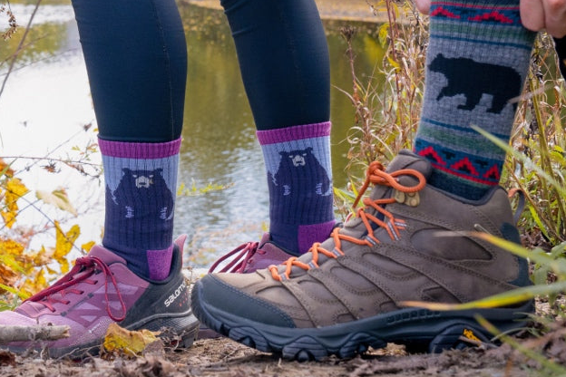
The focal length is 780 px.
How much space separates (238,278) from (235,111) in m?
4.80

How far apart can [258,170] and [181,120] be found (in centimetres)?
312

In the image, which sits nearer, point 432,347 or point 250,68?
point 432,347

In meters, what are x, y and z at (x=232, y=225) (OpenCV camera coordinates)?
(-0.25, 0.18, 3.87)

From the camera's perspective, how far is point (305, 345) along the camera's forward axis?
1215 millimetres

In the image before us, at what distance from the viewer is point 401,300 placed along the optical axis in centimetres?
123

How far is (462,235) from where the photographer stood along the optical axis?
1206 mm

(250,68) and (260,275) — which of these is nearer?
(260,275)

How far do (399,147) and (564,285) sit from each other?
169 cm

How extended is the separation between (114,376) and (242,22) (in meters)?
0.85

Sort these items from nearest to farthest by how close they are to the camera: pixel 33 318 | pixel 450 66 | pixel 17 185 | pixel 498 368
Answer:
pixel 498 368
pixel 450 66
pixel 33 318
pixel 17 185

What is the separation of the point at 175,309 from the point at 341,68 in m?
4.96

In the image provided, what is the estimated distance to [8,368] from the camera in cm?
128

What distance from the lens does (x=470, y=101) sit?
3.99 ft

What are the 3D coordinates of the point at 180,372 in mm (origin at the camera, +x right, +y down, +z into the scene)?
(-142, 256, 1081)

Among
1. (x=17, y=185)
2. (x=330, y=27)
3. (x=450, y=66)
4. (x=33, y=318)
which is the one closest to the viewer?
(x=450, y=66)

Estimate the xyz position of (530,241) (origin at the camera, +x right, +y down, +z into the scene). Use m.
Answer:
(0.62, 0.13, 1.95)

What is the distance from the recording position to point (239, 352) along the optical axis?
1.53 m

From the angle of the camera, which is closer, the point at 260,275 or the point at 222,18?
the point at 260,275

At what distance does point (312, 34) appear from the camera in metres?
1.65

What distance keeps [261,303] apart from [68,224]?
2702mm

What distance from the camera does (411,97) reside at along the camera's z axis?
234 cm

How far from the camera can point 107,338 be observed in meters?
1.37
